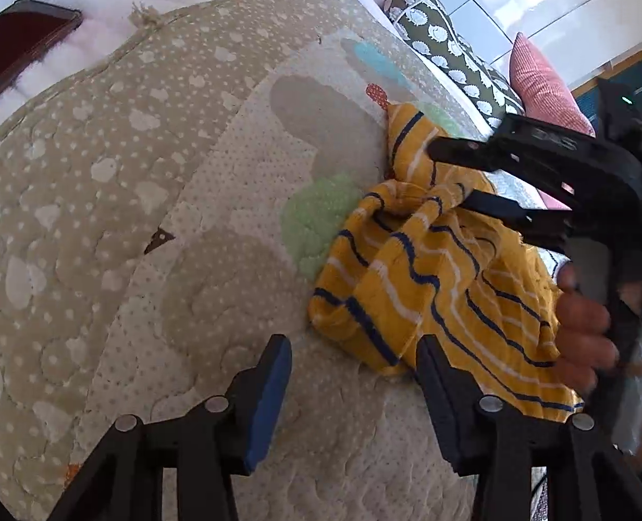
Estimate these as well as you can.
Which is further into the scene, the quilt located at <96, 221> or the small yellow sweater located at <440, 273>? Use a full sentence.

As for the quilt located at <96, 221> and the small yellow sweater located at <440, 273>, the farther away is the small yellow sweater.

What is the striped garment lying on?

A patterned quilt

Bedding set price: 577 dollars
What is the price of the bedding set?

577 dollars

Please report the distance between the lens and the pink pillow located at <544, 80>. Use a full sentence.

In camera coordinates, the pink pillow located at <544, 80> has a depth of 50.5 centimeters.

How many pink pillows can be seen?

One

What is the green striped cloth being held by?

The striped cloth is yellow, not green, and a black gripper is holding it.

